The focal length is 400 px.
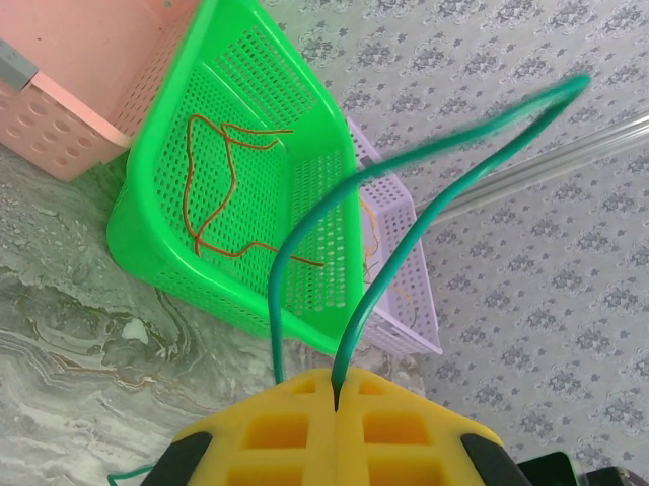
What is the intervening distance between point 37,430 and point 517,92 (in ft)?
2.507

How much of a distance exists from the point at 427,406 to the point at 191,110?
0.438 meters

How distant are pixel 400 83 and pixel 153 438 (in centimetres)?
59.2

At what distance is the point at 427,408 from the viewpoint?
0.071m

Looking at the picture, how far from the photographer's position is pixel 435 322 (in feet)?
2.159

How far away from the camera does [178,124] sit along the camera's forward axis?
410 millimetres

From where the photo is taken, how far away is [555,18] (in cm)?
57.2

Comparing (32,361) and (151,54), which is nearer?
(32,361)

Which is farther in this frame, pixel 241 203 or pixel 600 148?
pixel 600 148

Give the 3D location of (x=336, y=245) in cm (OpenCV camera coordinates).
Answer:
(0.8, 0.2, 46.5)

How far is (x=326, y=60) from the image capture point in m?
0.597

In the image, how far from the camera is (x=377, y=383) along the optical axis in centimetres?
8.2

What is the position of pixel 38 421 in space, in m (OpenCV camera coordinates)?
(-0.169, 0.104, 0.228)

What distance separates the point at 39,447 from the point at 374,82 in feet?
1.995

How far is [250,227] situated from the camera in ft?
1.493

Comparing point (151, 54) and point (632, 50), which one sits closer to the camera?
point (151, 54)

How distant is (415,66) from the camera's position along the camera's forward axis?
0.619 metres

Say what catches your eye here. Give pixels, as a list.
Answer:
- green cable [275,315]
